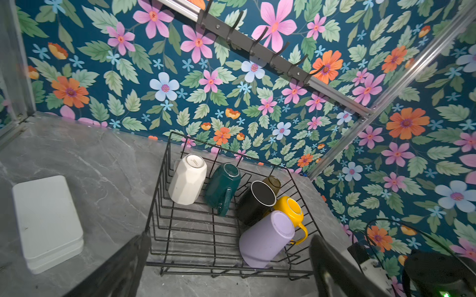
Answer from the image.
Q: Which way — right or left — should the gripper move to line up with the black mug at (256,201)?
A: right
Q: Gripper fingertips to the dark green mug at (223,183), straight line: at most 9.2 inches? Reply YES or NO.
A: NO
